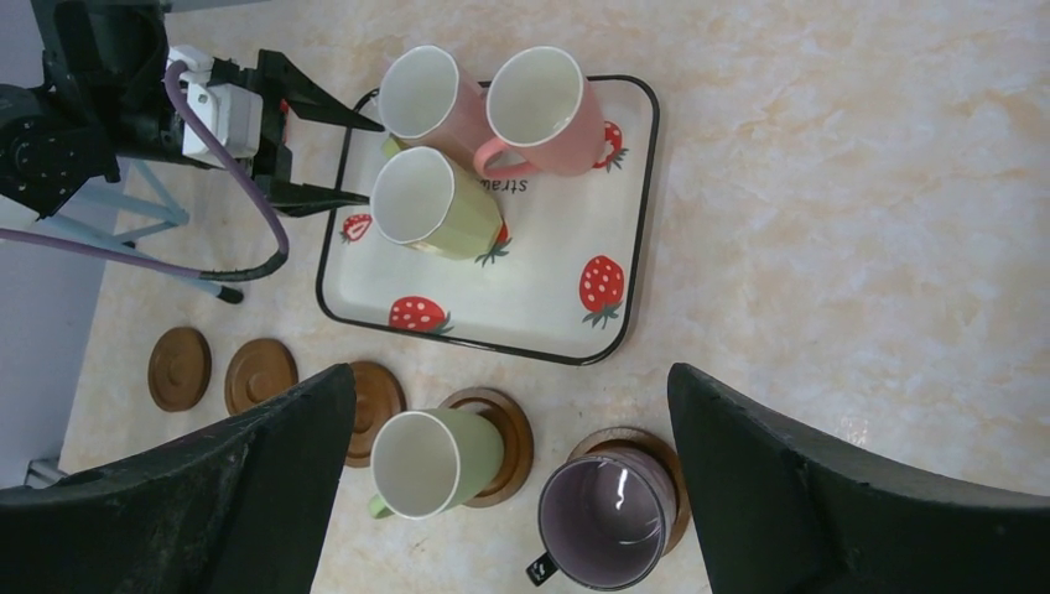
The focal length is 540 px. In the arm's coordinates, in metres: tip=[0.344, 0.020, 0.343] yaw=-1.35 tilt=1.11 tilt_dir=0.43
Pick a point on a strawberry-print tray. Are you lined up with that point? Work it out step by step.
Strawberry-print tray: at (534, 300)
Going straight down, the gripper lands at: (669, 396)
Offset right in the picture ≈ -0.120 m
Offset up in the picture ≈ 0.091 m
Picture right, in the arm's axes = (cos(yaw), sin(yaw)) = (cos(-1.35), sin(-1.35)) = (0.219, -0.976)
Picture up, in the arm's axes = (-sin(yaw), cos(yaw)) = (0.976, 0.219)
Move = offset right · picture right + offset up · picture up = -0.120 · (0.219, -0.976) + 0.091 · (0.976, 0.219) = (0.063, 0.137) m
Goal = tip + move = (0.344, 0.020) + (0.063, 0.137) = (0.407, 0.157) m
Distance to move = √(0.063² + 0.137²) = 0.151 m
Lined up (within 0.02 m)? 0.151 ≥ 0.02, so no
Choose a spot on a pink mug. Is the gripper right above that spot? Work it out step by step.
Pink mug: at (541, 105)
Going straight down, the gripper lands at: (669, 396)
Offset right in the picture ≈ -0.082 m
Offset up in the picture ≈ 0.239 m
Picture right, in the arm's axes = (cos(yaw), sin(yaw)) = (cos(-1.35), sin(-1.35)) = (0.219, -0.976)
Picture up, in the arm's axes = (-sin(yaw), cos(yaw)) = (0.976, 0.219)
Move = offset right · picture right + offset up · picture up = -0.082 · (0.219, -0.976) + 0.239 · (0.976, 0.219) = (0.215, 0.132) m
Goal = tip + move = (0.344, 0.020) + (0.215, 0.132) = (0.559, 0.152) m
Distance to move = √(0.215² + 0.132²) = 0.252 m
Lined up (within 0.02 m)? 0.252 ≥ 0.02, so no
